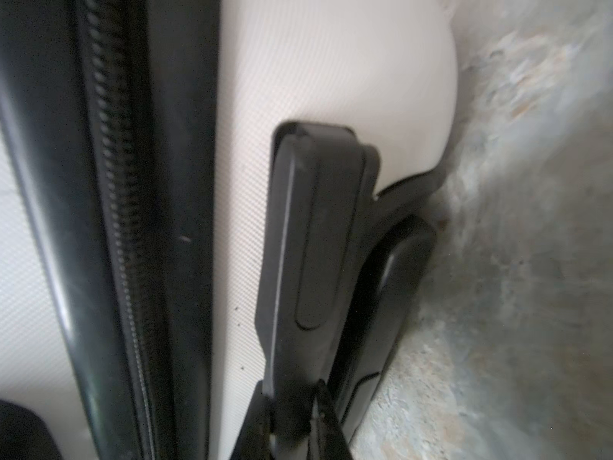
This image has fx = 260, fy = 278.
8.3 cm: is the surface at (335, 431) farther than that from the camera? Nope.
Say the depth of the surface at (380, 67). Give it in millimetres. That's 67 mm.
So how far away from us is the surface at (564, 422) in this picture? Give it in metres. That's 0.071 m.
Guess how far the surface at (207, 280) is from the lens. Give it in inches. I'd estimate 2.6 in.
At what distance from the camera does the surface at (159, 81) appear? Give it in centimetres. The surface at (159, 81) sits about 4.9 cm away.
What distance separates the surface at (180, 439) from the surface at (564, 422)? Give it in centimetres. I get 11.4 cm.
